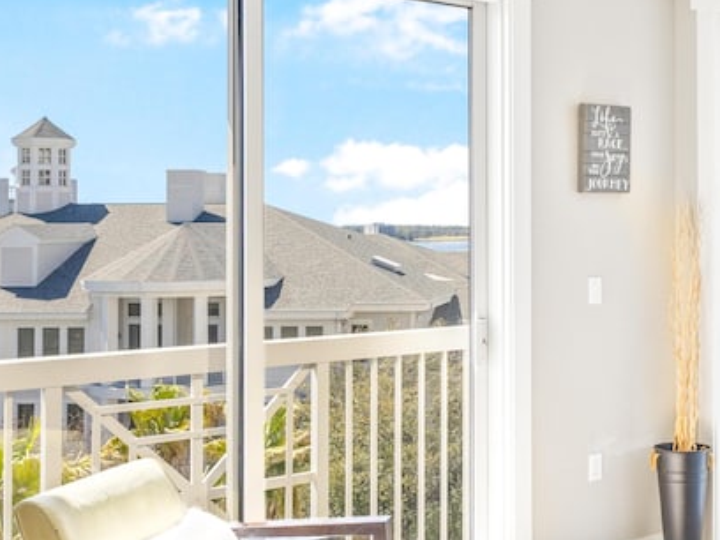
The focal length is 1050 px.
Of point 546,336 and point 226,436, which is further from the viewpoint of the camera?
point 546,336

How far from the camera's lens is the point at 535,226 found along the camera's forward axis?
407 centimetres

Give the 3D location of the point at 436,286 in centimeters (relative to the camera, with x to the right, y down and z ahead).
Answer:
(29, 6, 392)

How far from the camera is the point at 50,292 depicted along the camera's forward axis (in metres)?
3.09

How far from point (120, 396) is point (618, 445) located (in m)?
2.18

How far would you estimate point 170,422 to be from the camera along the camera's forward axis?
3297 millimetres

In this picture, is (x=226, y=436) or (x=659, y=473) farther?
(x=659, y=473)

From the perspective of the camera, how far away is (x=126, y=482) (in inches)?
110

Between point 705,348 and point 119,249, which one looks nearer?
point 119,249

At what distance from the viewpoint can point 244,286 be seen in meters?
3.37

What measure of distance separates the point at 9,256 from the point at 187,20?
0.92 meters

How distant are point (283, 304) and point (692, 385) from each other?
185cm

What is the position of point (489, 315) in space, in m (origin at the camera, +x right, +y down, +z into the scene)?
(0.50, 0.17, 4.03)

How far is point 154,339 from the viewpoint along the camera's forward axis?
10.6 ft

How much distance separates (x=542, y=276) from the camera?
13.4ft

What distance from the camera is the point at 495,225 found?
4.00 m

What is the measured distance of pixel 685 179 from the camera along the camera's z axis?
176 inches

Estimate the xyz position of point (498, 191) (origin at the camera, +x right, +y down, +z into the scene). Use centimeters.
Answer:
(53, -30, 399)

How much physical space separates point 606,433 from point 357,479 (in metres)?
1.18

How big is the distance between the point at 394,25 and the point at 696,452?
2.09 m

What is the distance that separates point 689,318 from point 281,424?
185 cm
